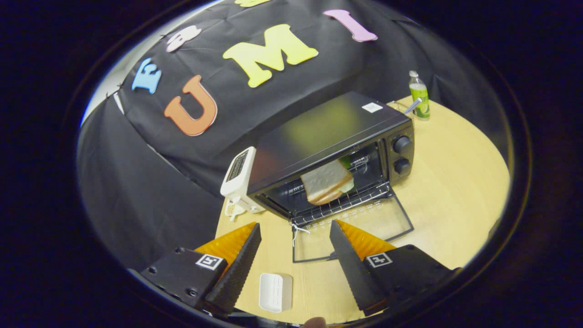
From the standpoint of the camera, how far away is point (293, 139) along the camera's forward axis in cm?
30.7

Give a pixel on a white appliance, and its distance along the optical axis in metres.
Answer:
(237, 180), 0.381 metres

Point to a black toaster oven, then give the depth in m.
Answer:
(328, 150), 0.221 m

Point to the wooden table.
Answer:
[455, 182]

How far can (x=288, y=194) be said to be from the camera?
1.227ft

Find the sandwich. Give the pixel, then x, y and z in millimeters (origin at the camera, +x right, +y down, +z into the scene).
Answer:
(327, 182), at (63, 37, 288)

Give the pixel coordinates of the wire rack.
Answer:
(336,205)

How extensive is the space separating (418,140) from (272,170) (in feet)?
1.448

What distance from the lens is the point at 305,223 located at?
0.332 meters

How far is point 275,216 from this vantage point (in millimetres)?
426

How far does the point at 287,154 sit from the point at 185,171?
806mm

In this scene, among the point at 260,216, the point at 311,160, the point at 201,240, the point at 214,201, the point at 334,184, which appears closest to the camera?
the point at 311,160

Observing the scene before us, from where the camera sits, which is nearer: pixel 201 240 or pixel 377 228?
pixel 377 228

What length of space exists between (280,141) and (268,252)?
34.3 centimetres

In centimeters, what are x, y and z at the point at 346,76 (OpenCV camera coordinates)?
(23.5, -47.2, 51.8)

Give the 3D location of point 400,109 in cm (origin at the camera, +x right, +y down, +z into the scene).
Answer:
(43.7, -27.2, 44.5)

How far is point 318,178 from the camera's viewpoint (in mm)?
306

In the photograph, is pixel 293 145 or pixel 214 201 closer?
pixel 293 145

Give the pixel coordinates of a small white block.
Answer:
(275, 292)

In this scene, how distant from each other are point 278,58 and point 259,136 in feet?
1.454

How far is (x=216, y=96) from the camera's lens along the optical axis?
0.530m

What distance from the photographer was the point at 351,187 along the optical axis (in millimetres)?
280

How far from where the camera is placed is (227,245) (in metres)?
0.089
